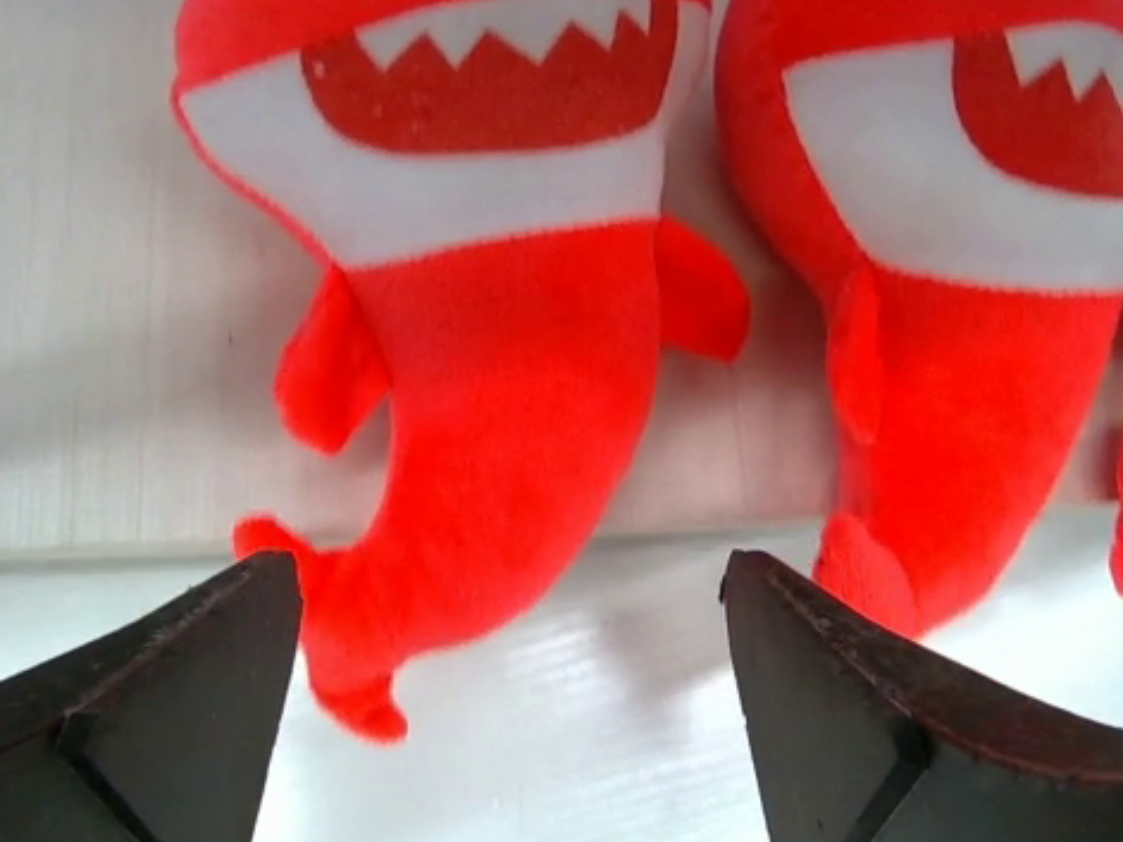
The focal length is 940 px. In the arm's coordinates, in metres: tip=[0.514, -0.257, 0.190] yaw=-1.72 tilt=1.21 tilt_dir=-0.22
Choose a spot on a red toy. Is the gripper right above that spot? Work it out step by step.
Red toy: at (931, 63)
Where the gripper would land: (467, 632)
Offset right in the picture ≈ 0.095 m
Offset up in the picture ≈ 0.119 m
Picture right, in the arm's axes = (cos(yaw), sin(yaw)) = (cos(-1.72), sin(-1.72)) = (-0.149, -0.989)
Picture up, in the arm's axes = (-sin(yaw), cos(yaw)) = (0.989, -0.149)
Move = offset right * picture right + offset up * picture up = 0.095 * (-0.149, -0.989) + 0.119 * (0.989, -0.149) = (0.104, -0.112) m
Goal = tip + move = (0.514, -0.257) + (0.104, -0.112) = (0.618, -0.369) m
Distance to move = sqrt(0.104^2 + (-0.112)^2) = 0.153 m
Lined up (within 0.02 m)? 0.153 >= 0.02, so no
